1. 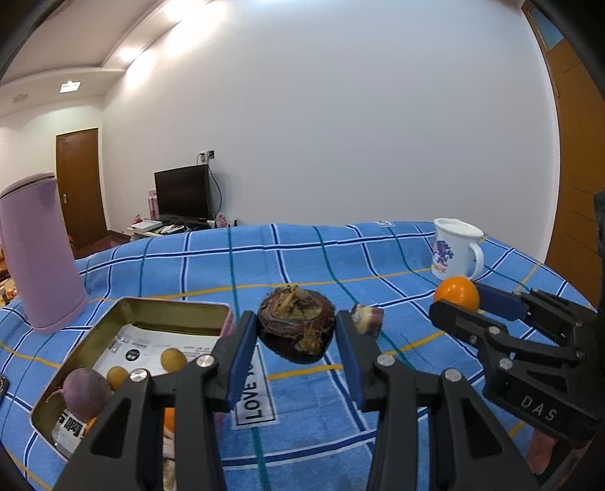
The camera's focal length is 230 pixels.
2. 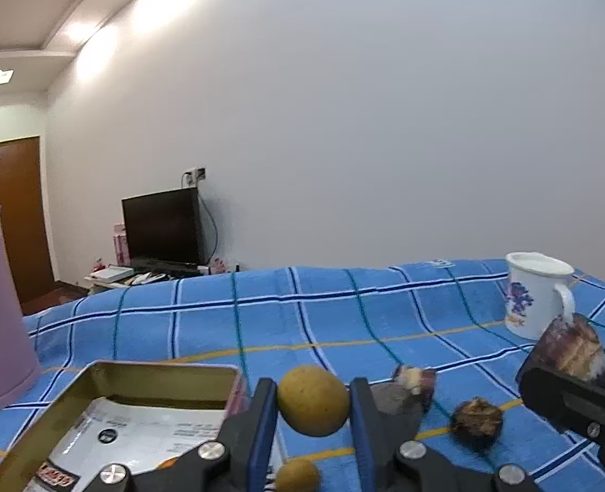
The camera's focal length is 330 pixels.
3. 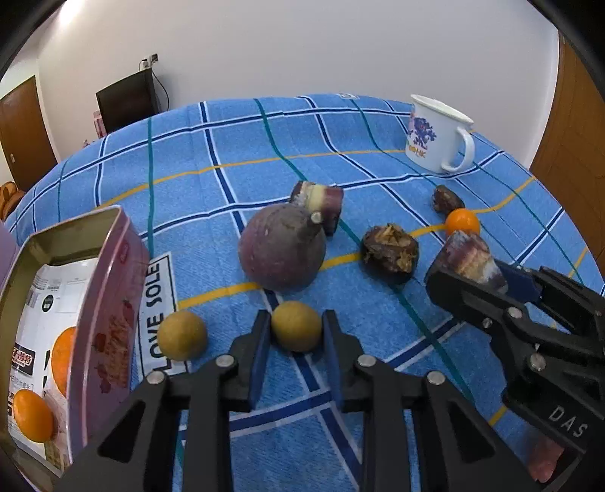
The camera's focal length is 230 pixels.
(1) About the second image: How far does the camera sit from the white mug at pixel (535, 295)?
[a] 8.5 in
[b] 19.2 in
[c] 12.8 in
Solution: c
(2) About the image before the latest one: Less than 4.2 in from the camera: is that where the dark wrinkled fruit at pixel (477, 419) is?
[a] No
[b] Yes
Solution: a
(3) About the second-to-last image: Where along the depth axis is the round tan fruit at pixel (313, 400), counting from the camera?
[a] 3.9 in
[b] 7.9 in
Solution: a
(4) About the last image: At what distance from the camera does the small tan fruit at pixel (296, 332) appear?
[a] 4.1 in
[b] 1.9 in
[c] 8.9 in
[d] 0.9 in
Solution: a
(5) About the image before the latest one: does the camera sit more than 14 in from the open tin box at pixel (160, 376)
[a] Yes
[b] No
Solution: b
